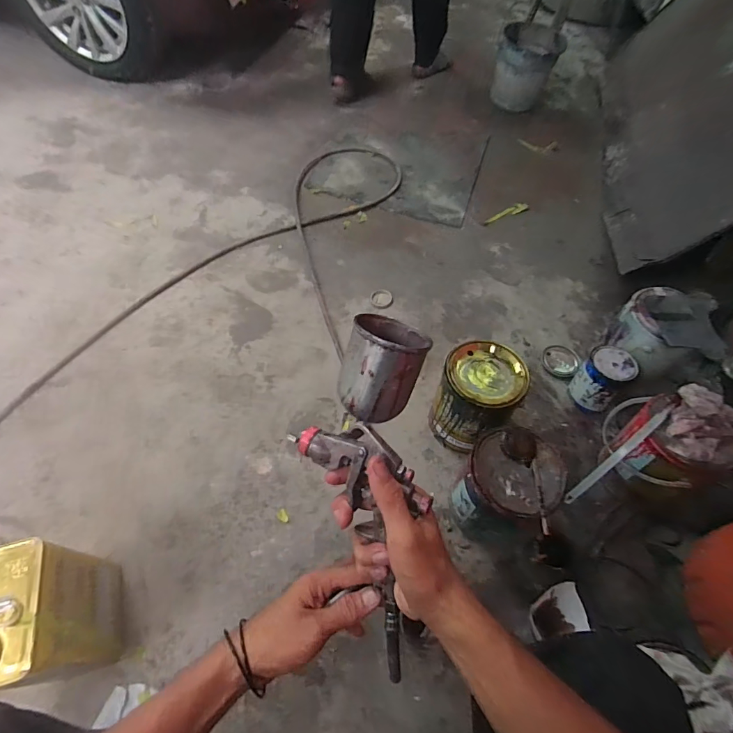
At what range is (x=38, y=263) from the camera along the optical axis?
1230 mm

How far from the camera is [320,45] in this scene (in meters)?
2.19

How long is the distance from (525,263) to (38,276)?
1.46 meters

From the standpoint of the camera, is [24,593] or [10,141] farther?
[10,141]

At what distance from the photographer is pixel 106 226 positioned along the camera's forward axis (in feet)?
4.32

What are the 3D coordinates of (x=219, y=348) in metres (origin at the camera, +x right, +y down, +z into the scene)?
(-0.373, -0.047, 1.080)

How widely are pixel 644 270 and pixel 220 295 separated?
1.18m

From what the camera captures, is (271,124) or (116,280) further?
(271,124)

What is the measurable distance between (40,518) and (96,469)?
12.5cm

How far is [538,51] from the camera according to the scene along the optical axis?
180.9 cm

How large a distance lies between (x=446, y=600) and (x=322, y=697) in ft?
1.75

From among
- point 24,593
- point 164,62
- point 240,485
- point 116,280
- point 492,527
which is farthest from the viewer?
point 164,62

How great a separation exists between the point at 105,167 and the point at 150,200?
26.4cm

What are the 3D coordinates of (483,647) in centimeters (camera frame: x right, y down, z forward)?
(9.2, 22.2, 33.5)

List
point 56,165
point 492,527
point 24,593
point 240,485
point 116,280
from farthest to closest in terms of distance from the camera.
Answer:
point 56,165 > point 116,280 > point 240,485 > point 492,527 > point 24,593

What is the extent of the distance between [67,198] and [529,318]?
1505 millimetres

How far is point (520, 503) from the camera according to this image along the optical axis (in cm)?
69.7

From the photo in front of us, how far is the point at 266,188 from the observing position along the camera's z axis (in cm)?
146.2

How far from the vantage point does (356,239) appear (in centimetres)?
134.9

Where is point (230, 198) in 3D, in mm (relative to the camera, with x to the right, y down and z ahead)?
(-454, -563, 1422)

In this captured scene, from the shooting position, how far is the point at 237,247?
128.5 centimetres

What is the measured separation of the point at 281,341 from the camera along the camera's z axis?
3.620 feet

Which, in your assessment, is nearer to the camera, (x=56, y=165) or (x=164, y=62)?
(x=56, y=165)
